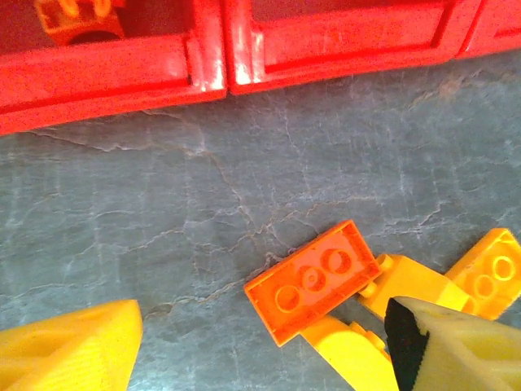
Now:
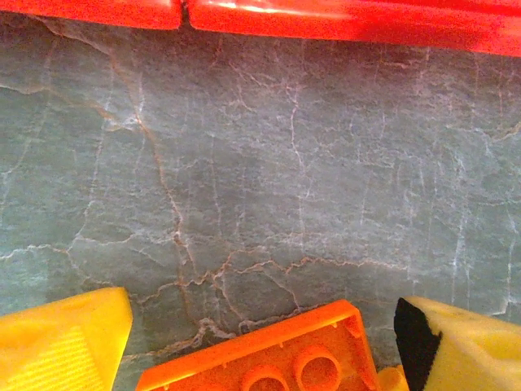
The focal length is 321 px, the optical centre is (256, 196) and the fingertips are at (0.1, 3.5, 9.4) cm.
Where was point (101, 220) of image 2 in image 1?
[196, 209]
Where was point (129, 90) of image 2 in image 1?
[194, 134]
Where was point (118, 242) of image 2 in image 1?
[209, 219]
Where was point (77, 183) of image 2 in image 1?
[179, 192]
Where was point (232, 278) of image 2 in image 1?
[277, 225]
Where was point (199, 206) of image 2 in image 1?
[248, 189]
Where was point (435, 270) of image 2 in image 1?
[391, 194]
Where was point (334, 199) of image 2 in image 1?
[322, 168]
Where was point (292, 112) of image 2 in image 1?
[286, 125]
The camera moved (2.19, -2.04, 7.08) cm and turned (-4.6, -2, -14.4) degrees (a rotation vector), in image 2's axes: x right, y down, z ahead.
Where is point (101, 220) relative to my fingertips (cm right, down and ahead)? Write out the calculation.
In image 1: (196, 209)
Lens distortion: small
With the camera's turn undone = (196, 209) rotated by (4.6, 2, 14.4) degrees = (209, 170)
Shift in x = 209 - 101 = 108 px
Pixels from centre = 209 - 256 = -47 px
Depth = (focal length * move right - pixels from centre * move ahead) / shift = (321 * 2.19 - (-47) * 7.08) / 108 = (702.99 - (-332.76)) / 108 = 1035.75 / 108 = 9.6 cm
Right of the camera = (x - centre x) * depth / focal length = (101 - 256) * 9.6 / 321 = -4.6 cm
Down from the camera = (y - centre y) * depth / focal length = (220 - 196) * 9.6 / 321 = 0.7 cm
From the fingertips = (right, down, depth) - fingertips = (-4.6, 0.7, 9.6) - (0.1, 3.5, 9.4) = (-4.7, -2.8, 0.2) cm
Is that point where the fingertips would close? no
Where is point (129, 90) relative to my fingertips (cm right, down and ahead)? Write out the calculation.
In image 1: (194, 134)
Lens distortion: small
With the camera's turn undone = (194, 134) rotated by (4.6, 2, 14.4) degrees = (225, 95)
Shift in x = 225 - 129 = 96 px
Pixels from centre = 225 - 256 = -31 px
Depth = (focal length * move right - pixels from centre * move ahead) / shift = (321 * 2.19 - (-31) * 7.08) / 96 = (702.99 - (-219.48)) / 96 = 922.47 / 96 = 9.6 cm
Right of the camera = (x - centre x) * depth / focal length = (129 - 256) * 9.6 / 321 = -3.8 cm
Down from the camera = (y - centre y) * depth / focal length = (90 - 196) * 9.6 / 321 = -3.2 cm
From the fingertips = (right, down, depth) - fingertips = (-3.8, -3.2, 9.6) - (0.1, 3.5, 9.4) = (-3.9, -6.7, 0.2) cm
Is that point where the fingertips would close? no
